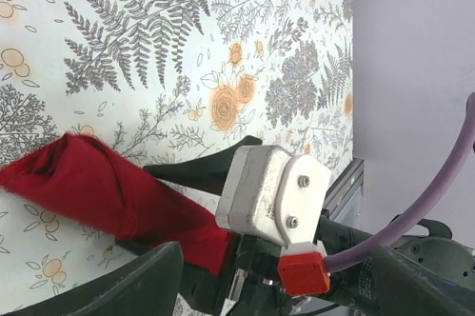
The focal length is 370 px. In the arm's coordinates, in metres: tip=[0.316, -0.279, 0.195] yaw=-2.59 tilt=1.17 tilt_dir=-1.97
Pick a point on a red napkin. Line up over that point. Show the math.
Red napkin: pixel (75, 178)
Spot straight below the gripper: (44, 197)
Error right in the image ≈ 0.017 m
Error up in the image ≈ 0.010 m
Image right, in the arm's axes = (cos(yaw), sin(yaw)) = (cos(-2.59), sin(-2.59)) = (-0.852, -0.524)
Image up, in the arm's axes = (-sin(yaw), cos(yaw)) = (0.524, -0.852)
Move = error right × image right + error up × image up = 0.017 × (-0.852, -0.524) + 0.010 × (0.524, -0.852) = (-0.009, -0.017) m
Goal = tip + move = (0.316, -0.279) + (-0.009, -0.017) = (0.307, -0.296) m
Distance to move = √((-0.009)² + (-0.017)²) = 0.019 m
Already lined up (within 0.02 m)? 0.019 < 0.02, so yes
